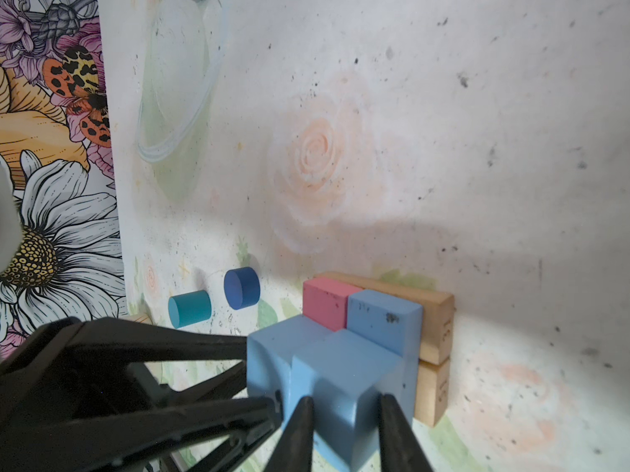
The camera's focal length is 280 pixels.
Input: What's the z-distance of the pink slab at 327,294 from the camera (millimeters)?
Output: around 130 millimeters
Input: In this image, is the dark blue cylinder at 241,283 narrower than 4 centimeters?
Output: yes
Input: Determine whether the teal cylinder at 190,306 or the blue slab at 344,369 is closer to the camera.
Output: the blue slab
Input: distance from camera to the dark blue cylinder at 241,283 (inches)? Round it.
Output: around 8 inches
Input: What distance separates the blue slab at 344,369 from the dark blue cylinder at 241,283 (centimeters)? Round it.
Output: around 14 centimeters
